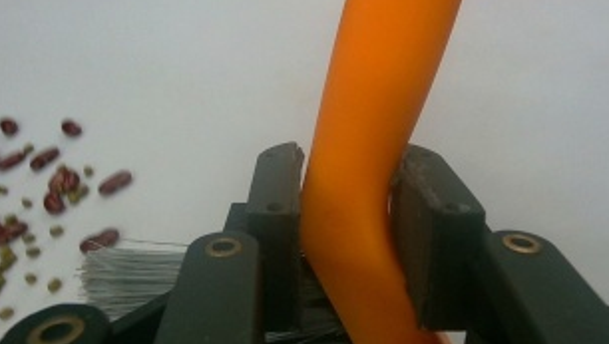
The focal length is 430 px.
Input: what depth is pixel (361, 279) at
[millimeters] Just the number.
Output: 92
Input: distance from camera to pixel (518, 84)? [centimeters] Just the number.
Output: 21.5
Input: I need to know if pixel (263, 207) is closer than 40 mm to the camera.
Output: No
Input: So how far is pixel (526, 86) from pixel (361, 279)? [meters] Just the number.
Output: 0.169
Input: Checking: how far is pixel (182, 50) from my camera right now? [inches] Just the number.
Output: 11.4
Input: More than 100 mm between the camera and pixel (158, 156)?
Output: Yes
